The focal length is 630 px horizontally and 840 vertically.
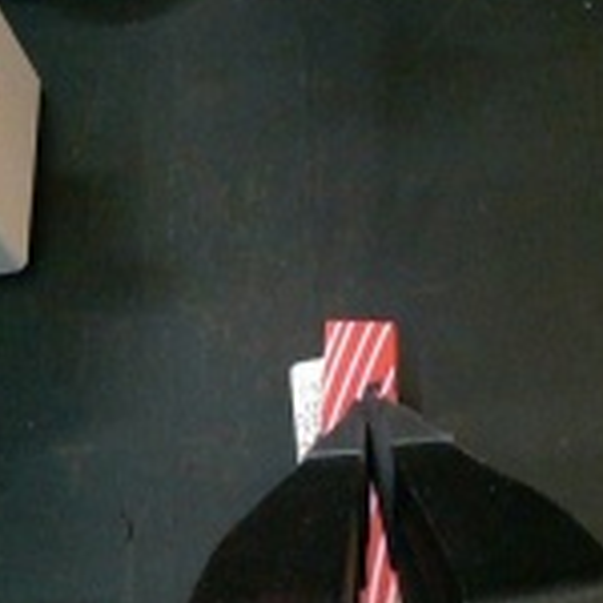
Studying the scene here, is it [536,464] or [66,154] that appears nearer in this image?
[536,464]

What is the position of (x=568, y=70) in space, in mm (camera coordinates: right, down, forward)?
(113, -73, 258)

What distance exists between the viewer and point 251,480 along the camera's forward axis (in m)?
0.225

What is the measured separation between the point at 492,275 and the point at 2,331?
0.189m

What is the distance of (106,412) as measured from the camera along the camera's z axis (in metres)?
0.238

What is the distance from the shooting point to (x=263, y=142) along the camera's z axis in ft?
0.866

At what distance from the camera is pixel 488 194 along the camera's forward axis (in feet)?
0.807

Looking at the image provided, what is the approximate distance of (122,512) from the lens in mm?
227

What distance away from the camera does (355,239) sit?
247 millimetres

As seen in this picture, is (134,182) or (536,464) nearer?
(536,464)

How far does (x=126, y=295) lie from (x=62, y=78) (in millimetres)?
86

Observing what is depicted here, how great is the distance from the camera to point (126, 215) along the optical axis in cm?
26.2

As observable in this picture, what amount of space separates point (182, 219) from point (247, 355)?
0.171 feet

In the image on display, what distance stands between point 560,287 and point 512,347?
27 mm

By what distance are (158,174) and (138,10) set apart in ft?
0.215

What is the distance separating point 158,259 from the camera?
0.254m

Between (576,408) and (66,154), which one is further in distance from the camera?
(66,154)

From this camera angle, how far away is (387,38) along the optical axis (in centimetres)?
27.2

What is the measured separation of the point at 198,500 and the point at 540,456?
0.121 metres

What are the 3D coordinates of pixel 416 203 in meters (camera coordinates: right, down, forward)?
(0.046, -0.029, 0.248)

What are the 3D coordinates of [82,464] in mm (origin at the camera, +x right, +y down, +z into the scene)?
(-79, 44, 234)
